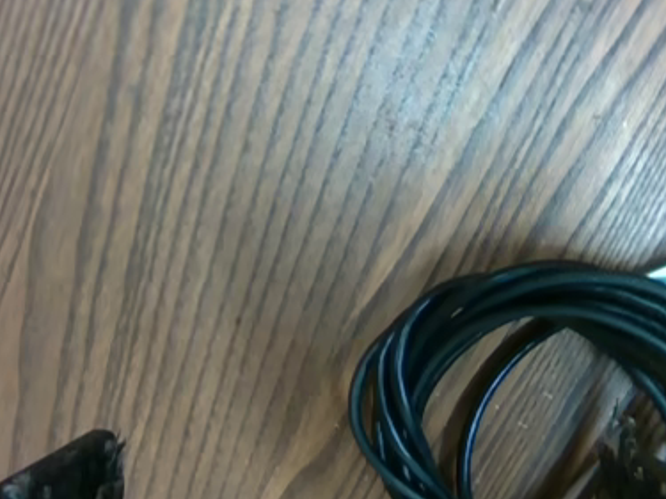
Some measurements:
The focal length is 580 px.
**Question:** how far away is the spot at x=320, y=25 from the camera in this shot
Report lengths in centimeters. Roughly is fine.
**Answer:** Around 18 centimeters.

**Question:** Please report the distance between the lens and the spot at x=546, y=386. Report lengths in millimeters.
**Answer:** I'd say 177 millimeters.

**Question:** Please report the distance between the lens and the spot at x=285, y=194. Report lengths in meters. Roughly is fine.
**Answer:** The camera is 0.19 meters from the spot at x=285, y=194.

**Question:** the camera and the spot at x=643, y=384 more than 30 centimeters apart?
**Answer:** no

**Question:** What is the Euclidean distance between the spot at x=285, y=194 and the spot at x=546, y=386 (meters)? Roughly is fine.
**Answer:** I'd say 0.10 meters.

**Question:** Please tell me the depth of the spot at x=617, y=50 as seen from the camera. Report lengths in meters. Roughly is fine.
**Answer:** I'd estimate 0.16 meters.

